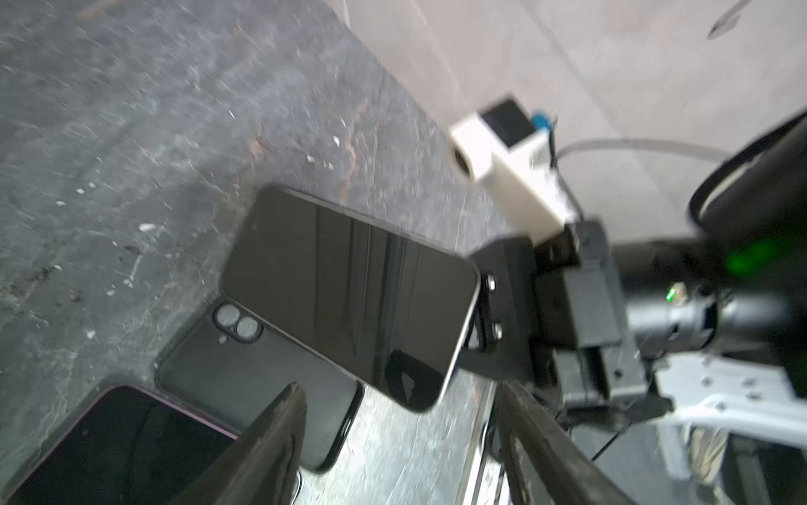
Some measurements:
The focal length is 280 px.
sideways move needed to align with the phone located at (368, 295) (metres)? 0.017 m to the left
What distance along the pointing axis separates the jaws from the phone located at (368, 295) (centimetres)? ~5.8 cm
